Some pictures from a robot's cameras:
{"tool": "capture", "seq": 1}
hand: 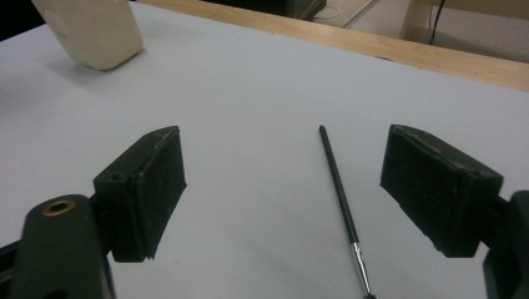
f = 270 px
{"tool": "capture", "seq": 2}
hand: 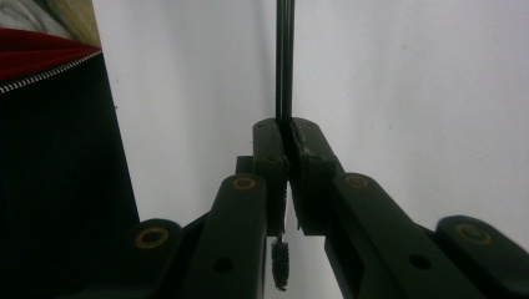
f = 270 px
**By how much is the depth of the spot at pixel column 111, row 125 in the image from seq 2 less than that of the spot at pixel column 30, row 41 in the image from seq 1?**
22.2 cm

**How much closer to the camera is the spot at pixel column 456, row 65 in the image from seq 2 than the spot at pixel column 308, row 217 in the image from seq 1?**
3.5 cm

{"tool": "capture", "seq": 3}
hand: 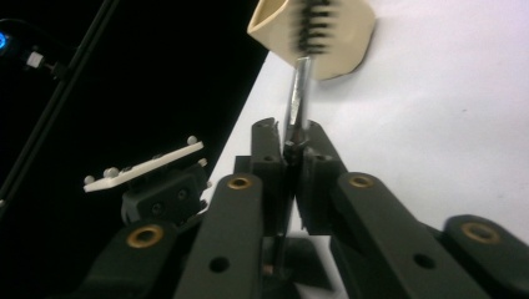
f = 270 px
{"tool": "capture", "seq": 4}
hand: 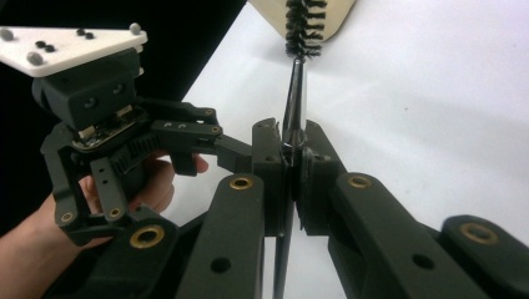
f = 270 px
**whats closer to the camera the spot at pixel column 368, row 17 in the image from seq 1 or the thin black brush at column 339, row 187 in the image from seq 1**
The thin black brush at column 339, row 187 in the image from seq 1

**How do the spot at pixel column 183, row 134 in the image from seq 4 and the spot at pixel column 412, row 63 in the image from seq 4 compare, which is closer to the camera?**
The spot at pixel column 183, row 134 in the image from seq 4

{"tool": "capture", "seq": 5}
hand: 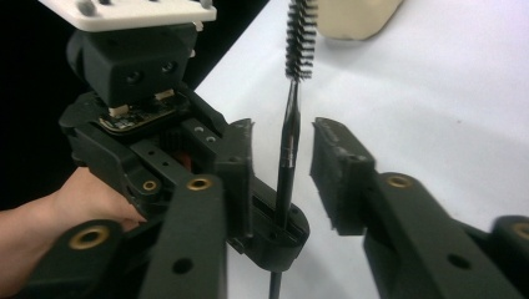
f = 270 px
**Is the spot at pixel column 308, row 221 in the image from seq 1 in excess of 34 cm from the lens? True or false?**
False

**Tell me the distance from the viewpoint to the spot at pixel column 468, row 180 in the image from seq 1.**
6.9 cm

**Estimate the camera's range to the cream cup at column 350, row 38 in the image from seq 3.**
26.7 cm

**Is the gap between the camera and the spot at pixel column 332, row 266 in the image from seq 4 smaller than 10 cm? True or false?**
False

